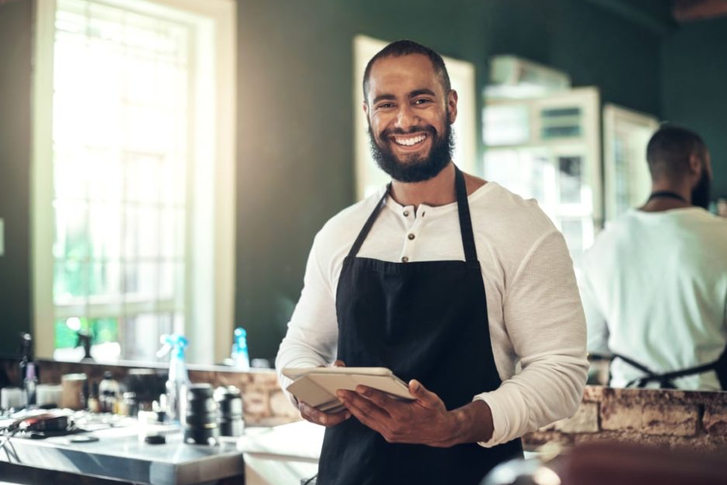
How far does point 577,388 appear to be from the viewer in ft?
6.26

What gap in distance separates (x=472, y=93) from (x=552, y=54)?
262 millimetres

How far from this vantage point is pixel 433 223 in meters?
2.10

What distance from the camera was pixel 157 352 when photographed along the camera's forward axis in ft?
11.0

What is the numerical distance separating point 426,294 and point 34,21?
2335 millimetres

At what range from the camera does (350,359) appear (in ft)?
6.73

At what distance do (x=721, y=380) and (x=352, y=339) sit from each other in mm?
952

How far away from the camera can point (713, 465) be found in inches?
30.6

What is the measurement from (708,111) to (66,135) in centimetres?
237

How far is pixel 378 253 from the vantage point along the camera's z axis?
2138 millimetres

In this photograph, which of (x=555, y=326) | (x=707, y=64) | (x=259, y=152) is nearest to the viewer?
(x=555, y=326)

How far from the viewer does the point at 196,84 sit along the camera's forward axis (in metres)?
3.31

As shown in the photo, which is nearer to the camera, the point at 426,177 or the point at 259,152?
the point at 426,177

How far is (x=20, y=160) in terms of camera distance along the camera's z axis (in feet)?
11.7

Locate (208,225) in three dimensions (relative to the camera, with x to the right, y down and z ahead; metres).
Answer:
(-0.56, -0.06, 3.26)

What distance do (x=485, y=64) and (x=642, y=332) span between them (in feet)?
3.14

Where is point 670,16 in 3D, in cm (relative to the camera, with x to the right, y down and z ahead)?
(80, -59, 233)

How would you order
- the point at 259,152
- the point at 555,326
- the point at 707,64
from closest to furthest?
the point at 555,326, the point at 707,64, the point at 259,152

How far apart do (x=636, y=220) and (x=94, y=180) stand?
2.10 meters

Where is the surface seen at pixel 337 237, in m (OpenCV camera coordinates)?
(-0.06, -0.01, 2.26)

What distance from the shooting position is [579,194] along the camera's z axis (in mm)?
2508

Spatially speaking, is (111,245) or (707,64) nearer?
(707,64)

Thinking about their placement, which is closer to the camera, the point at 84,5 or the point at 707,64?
the point at 707,64
